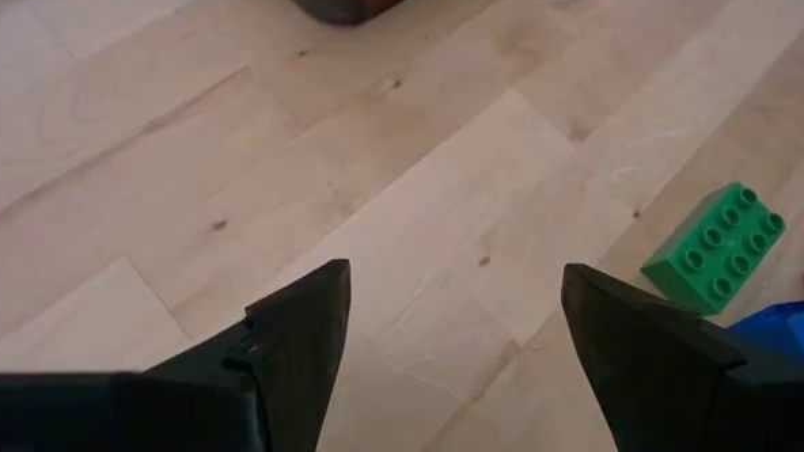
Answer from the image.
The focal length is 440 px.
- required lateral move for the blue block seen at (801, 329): right
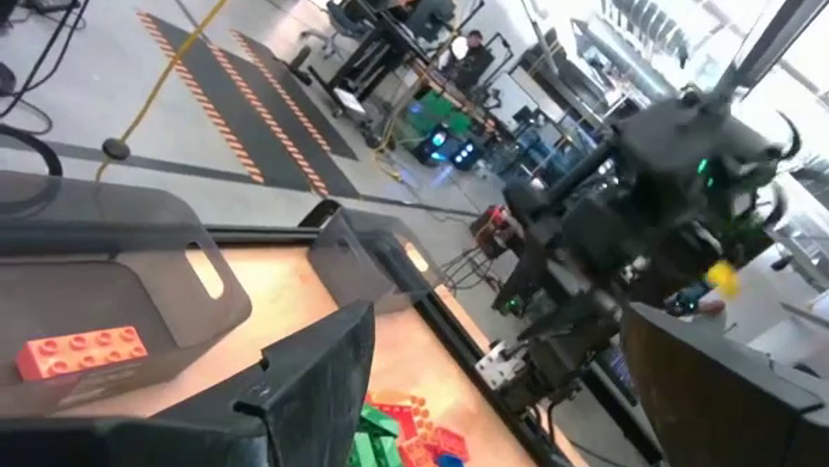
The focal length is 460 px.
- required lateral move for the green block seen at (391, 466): left
